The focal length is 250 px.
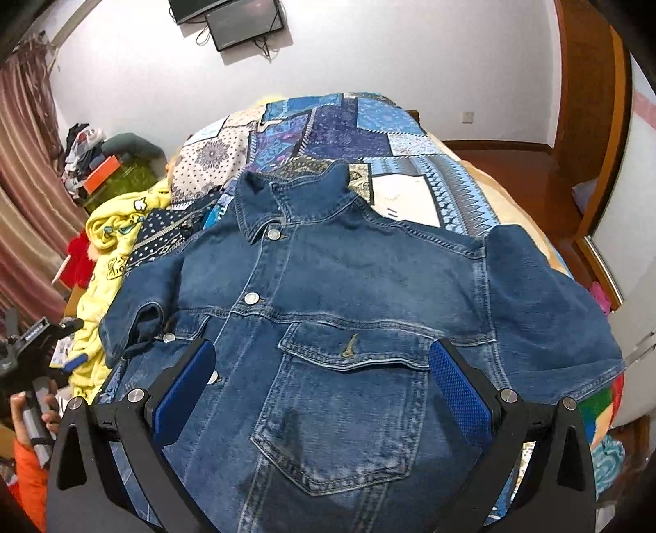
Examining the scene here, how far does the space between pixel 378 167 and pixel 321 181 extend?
0.173 meters

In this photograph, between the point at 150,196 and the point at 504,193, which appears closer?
the point at 504,193

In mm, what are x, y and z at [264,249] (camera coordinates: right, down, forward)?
(-72, -28, 322)

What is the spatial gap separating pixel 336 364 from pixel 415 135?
63.1 cm

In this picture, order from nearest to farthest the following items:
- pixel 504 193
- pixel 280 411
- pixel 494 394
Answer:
pixel 494 394
pixel 280 411
pixel 504 193

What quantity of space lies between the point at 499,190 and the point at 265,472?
47.3 cm

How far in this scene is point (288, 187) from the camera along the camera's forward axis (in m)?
0.360

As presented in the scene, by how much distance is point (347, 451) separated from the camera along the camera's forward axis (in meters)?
0.128

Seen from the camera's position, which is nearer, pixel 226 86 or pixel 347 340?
pixel 347 340

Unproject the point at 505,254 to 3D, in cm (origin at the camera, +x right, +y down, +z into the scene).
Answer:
(18.3, -1.6, 20.0)

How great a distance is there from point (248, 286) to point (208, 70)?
1525 millimetres

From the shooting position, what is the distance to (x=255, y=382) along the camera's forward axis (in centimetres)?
18.9

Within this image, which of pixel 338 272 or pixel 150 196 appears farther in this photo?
pixel 150 196

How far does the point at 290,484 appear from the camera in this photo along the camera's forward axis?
4.44 inches

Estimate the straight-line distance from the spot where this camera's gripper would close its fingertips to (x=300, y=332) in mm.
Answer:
99

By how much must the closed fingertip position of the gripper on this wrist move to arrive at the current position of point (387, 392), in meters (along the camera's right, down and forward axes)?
(0.047, 0.051, 0.033)

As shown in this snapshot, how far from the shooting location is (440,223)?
29.9 centimetres

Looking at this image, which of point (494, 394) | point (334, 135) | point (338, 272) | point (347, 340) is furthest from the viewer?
point (334, 135)

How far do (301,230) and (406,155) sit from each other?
336 mm

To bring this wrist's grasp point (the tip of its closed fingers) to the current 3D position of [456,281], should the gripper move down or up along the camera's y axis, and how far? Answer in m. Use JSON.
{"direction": "up", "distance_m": 0.026}

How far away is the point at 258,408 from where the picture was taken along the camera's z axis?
0.545ft

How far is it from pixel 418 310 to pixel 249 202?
0.891ft

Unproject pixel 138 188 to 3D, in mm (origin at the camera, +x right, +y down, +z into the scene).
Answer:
(-1238, -565, 1337)

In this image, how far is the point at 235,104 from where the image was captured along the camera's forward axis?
1241mm

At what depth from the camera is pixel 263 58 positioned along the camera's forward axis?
3.350 ft

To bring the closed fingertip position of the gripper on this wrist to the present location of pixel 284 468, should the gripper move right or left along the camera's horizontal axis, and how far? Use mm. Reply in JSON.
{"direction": "left", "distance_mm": 23}

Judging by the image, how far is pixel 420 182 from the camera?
1.206 feet
